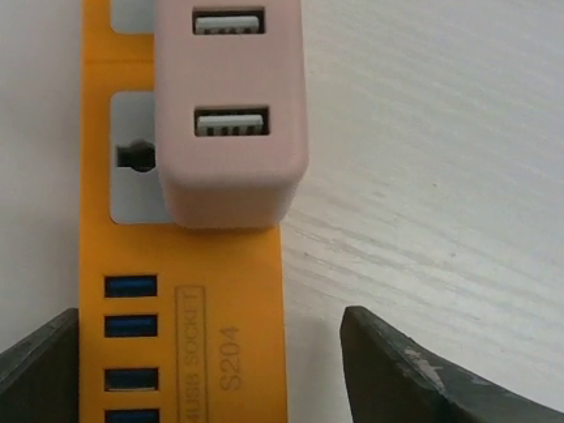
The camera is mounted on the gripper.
Are my fingertips within 100 millimeters of the pink plug?
[a] No
[b] Yes
b
The orange power strip: nearer than 60 millimeters to the end effector's fingertips?
[a] No
[b] Yes
b
